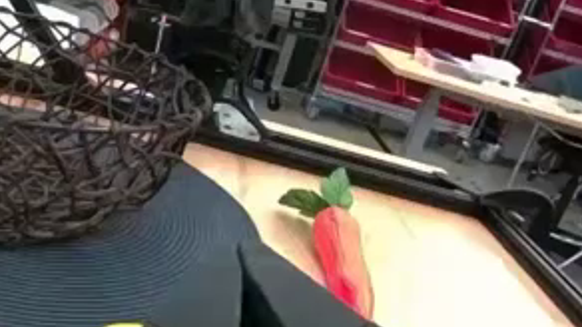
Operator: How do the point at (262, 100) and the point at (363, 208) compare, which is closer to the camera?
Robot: point at (363, 208)
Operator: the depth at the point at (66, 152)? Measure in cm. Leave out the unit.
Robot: 36.0
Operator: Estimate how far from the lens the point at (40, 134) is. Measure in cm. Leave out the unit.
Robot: 35.1
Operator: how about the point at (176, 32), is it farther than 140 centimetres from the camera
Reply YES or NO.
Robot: NO.
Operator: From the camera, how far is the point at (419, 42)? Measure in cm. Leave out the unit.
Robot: 465.7
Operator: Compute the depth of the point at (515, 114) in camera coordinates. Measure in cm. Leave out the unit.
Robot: 275.5
